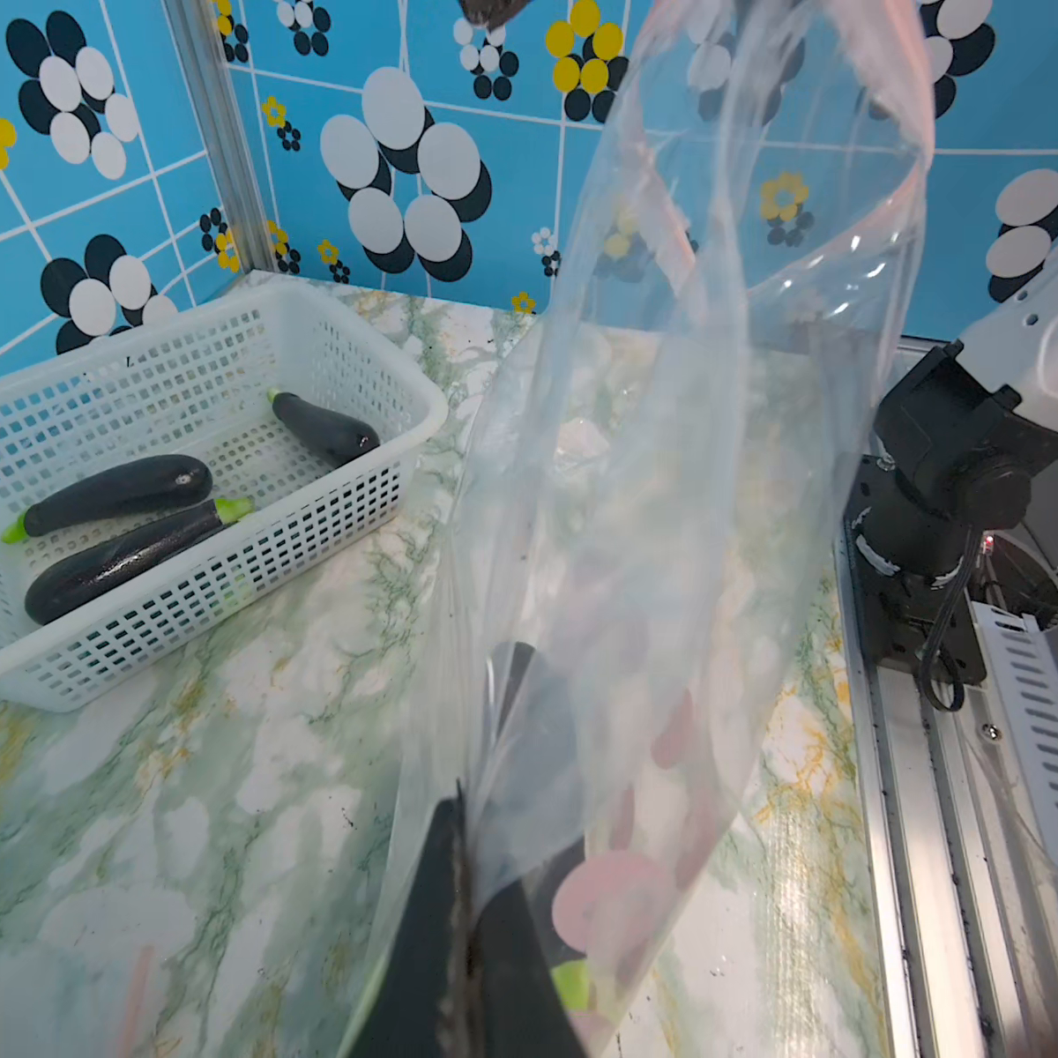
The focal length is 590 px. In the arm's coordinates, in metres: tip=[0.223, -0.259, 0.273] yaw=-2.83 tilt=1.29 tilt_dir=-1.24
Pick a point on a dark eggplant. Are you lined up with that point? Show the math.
Dark eggplant: pixel (336, 435)
Going straight down, the gripper lands at: (483, 1055)
Offset right in the picture ≈ -0.110 m
Offset up in the picture ≈ 0.363 m
Picture right, in the arm's axes = (cos(yaw), sin(yaw)) = (cos(-2.83), sin(-2.83)) = (-0.952, -0.307)
Picture up, in the arm's axes = (-sin(yaw), cos(yaw)) = (0.307, -0.952)
Move = offset right × picture right + offset up × picture up = -0.110 × (-0.952, -0.307) + 0.363 × (0.307, -0.952) = (0.216, -0.312) m
Goal = tip + move = (0.223, -0.259) + (0.216, -0.312) = (0.439, -0.571) m
Length of the move = √(0.216² + (-0.312)²) = 0.379 m
Lined up (within 0.02 m)? 0.379 ≥ 0.02, so no
